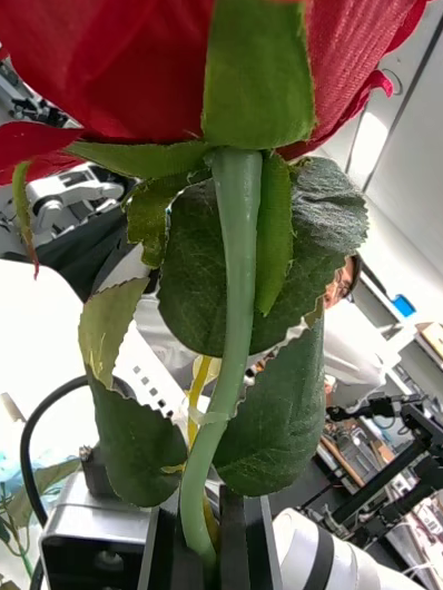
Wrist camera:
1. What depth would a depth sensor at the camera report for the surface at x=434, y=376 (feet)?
17.0
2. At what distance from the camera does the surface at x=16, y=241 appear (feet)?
7.9
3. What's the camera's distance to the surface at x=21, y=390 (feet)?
1.9
